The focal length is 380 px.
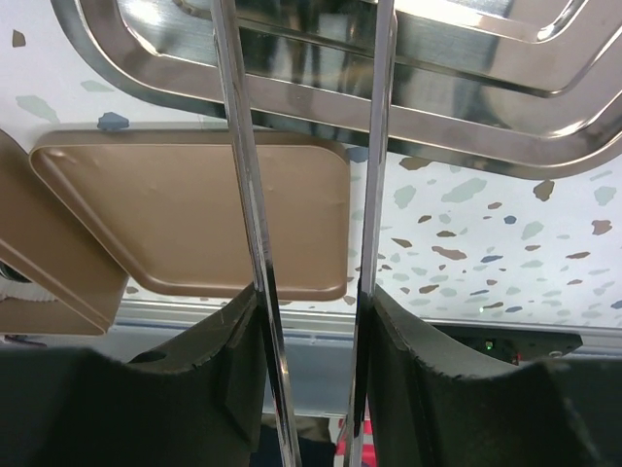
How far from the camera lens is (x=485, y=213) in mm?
248

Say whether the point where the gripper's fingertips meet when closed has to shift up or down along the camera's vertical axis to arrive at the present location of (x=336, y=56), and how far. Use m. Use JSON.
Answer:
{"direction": "up", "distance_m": 0.097}

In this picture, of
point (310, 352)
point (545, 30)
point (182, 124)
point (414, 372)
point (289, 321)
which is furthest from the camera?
point (310, 352)

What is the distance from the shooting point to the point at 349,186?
228 millimetres

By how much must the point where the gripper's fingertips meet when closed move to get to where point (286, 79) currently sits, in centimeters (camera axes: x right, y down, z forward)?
(-1.4, -9.1, 2.6)

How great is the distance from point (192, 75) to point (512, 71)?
143 millimetres

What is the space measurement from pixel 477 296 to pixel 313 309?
0.516ft

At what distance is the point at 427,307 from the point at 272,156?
234 millimetres

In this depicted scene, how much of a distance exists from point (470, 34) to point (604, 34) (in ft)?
0.17

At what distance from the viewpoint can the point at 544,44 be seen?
0.510ft

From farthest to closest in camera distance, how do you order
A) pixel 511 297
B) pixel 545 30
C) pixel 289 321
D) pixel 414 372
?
pixel 289 321 > pixel 511 297 > pixel 545 30 > pixel 414 372

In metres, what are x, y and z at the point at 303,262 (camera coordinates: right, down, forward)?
(-0.012, 0.018, 0.311)

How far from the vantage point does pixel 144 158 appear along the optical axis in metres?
0.22

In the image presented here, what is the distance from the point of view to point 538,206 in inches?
9.43

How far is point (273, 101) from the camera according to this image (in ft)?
0.60

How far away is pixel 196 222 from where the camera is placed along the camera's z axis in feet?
0.90

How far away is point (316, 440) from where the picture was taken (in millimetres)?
1110

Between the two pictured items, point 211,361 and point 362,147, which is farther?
point 362,147

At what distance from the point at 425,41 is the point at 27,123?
0.688 ft

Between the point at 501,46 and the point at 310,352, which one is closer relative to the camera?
the point at 501,46

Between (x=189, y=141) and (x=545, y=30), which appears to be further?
(x=189, y=141)

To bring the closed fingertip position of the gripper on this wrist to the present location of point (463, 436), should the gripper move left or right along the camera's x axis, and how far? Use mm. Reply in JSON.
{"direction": "right", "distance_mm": 21}

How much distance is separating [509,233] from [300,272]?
0.16 m

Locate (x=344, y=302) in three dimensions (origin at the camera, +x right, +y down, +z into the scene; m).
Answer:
(0.025, 0.061, 0.372)

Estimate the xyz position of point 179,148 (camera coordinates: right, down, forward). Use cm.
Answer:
(-7.9, -5.1, 21.5)

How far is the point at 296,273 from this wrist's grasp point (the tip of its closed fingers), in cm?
18.0

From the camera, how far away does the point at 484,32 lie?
0.15 m
